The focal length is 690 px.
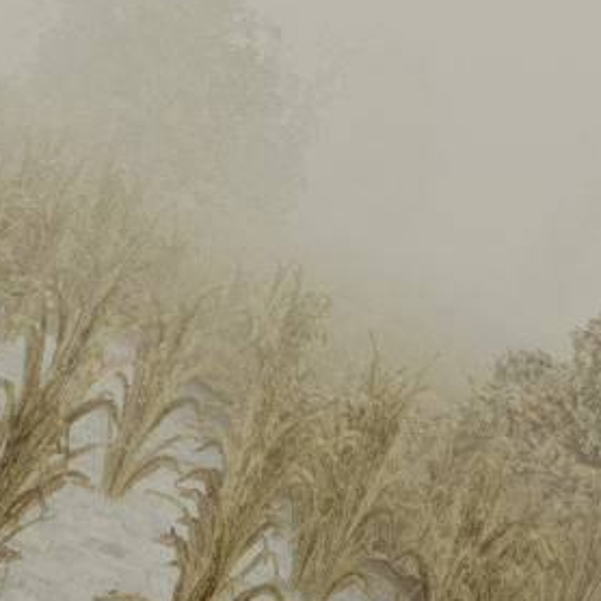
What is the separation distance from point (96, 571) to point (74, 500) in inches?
32.3

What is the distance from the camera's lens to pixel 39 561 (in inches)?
196

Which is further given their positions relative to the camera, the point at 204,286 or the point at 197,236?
the point at 197,236

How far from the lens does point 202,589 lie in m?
3.23

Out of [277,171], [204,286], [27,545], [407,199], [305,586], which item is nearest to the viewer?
[27,545]

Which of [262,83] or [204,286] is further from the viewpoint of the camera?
[262,83]

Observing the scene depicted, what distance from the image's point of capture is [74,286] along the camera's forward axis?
8281 mm

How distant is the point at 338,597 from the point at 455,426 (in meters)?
1.65

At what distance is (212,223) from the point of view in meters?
19.0

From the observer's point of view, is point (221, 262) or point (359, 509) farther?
point (221, 262)

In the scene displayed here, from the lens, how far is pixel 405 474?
15.8ft

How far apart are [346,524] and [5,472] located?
232 centimetres

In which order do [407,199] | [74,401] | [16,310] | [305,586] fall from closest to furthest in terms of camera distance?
[74,401] → [305,586] → [16,310] → [407,199]

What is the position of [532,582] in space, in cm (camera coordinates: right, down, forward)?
(220, 257, 665)

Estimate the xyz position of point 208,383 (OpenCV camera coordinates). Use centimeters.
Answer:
(-108, 95, 889)

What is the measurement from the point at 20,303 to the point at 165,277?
8.70ft

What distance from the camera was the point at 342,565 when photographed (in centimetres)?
532

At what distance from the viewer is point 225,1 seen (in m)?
17.2

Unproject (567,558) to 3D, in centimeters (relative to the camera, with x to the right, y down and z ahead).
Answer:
(234, 219, 613)
